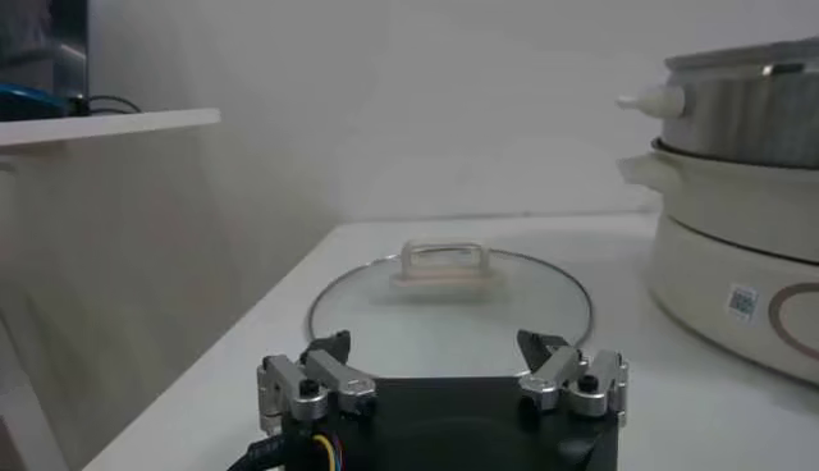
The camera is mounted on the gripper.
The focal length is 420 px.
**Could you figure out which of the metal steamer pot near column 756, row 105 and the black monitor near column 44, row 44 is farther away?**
the black monitor

